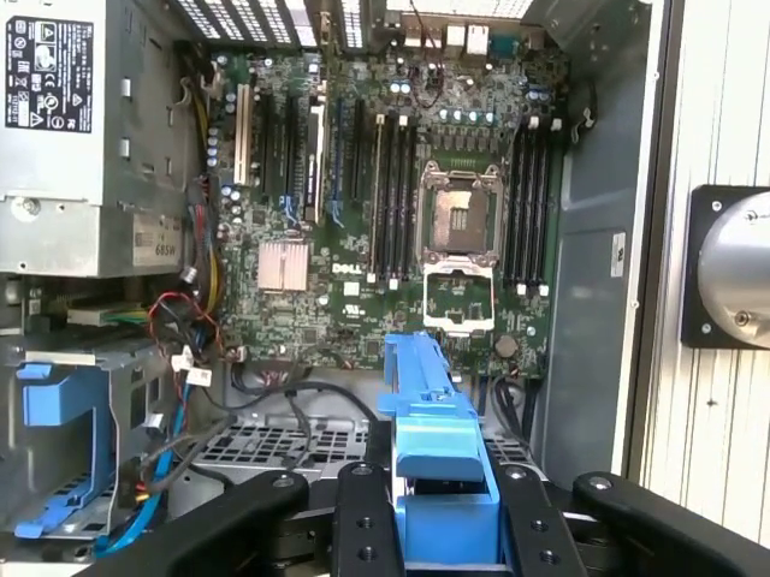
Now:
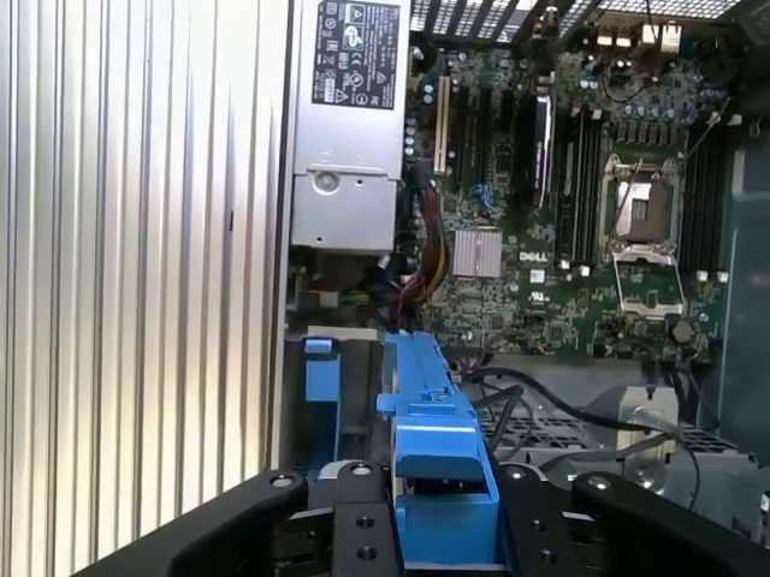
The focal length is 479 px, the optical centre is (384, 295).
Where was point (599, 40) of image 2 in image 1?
[407, 42]
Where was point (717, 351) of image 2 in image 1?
[545, 366]
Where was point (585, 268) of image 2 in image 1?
[393, 281]
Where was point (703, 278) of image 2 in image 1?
[521, 291]
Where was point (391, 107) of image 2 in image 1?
[89, 130]
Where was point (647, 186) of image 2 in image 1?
[467, 195]
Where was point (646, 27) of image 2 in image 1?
[450, 28]
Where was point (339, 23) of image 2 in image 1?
[30, 42]
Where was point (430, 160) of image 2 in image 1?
[232, 171]
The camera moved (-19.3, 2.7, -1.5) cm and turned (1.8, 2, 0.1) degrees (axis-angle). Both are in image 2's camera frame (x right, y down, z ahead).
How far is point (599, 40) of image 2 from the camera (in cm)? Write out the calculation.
Match in image 1: (407, 42)
Lens distortion: small
Corrected for the turn = (407, 42) rotated by (-1.8, -2, -0.1) degrees = (390, 61)
Parallax in x = 390 - 599 = -209 px
Pixels from centre = 390 - 384 = 6 px
Depth = (focal length × move right - pixels from centre × move ahead) / parallax = (479 × (-19.3) - 6 × (-1.5)) / (-209) = (-9244.7 - (-9)) / (-209) = -9235.7 / (-209) = 44.2 cm
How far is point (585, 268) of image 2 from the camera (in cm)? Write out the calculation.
Match in image 1: (393, 281)
Lens distortion: small
Corrected for the turn = (393, 281) rotated by (-1.8, -2, -0.1) degrees = (376, 296)
Parallax in x = 376 - 585 = -209 px
Pixels from centre = 376 - 384 = -8 px
Depth = (focal length × move right - pixels from centre × move ahead) / parallax = (479 × (-19.3) - (-8) × (-1.5)) / (-209) = (-9244.7 - 12) / (-209) = -9256.7 / (-209) = 44.3 cm
